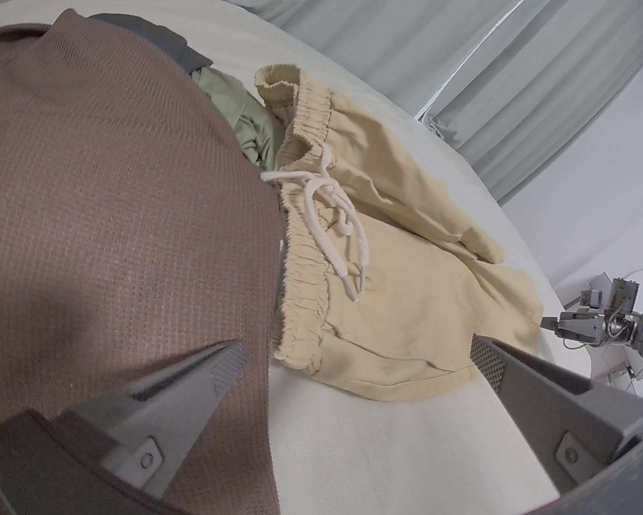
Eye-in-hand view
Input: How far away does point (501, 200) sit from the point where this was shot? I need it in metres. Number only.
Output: 1.756
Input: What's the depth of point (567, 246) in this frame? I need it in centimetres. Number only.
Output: 140.5
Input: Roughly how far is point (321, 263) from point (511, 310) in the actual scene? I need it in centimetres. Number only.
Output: 36.7
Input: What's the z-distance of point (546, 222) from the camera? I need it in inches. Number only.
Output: 59.6
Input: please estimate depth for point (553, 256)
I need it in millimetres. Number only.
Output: 1515
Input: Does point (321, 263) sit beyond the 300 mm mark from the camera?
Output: nope
